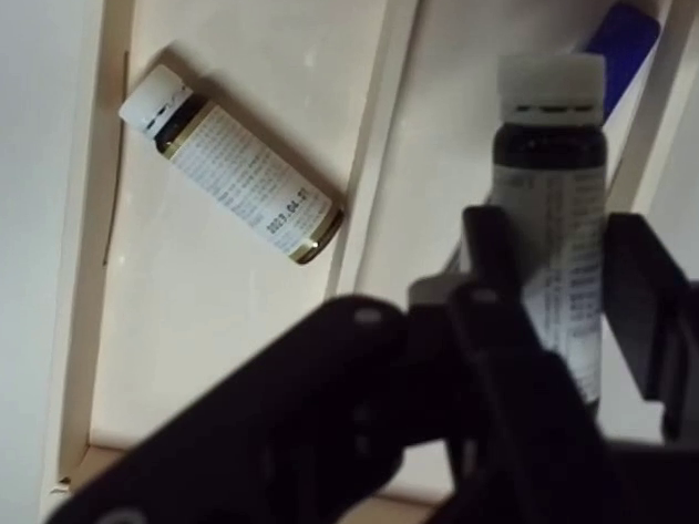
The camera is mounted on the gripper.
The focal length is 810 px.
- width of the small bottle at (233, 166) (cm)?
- around 2.3 cm
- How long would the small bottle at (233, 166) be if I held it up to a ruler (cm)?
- around 7.8 cm
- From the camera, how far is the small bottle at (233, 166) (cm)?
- around 26.0 cm
